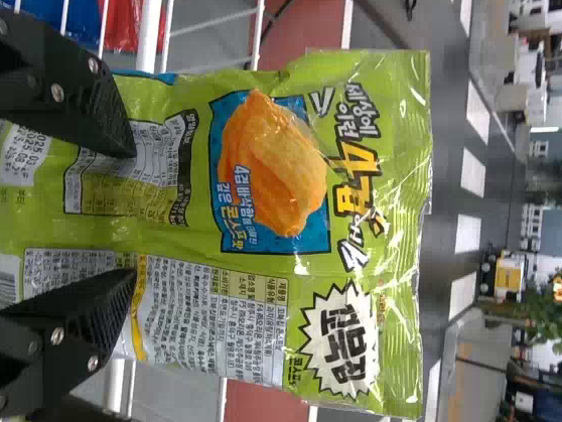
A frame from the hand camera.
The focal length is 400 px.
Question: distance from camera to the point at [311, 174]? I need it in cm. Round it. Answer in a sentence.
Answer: In camera coordinates, the point at [311, 174] has a depth of 16 cm.

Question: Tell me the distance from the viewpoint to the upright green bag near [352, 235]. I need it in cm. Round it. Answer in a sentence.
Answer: The distance between the lens and the upright green bag near [352, 235] is 17 cm.

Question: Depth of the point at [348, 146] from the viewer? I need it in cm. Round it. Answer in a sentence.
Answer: In this image, the depth of the point at [348, 146] is roughly 17 cm.

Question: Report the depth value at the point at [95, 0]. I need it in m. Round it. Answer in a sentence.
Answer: The distance between the lens and the point at [95, 0] is 0.26 m.

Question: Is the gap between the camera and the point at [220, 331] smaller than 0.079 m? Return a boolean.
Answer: false

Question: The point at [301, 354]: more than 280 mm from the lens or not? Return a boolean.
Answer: false

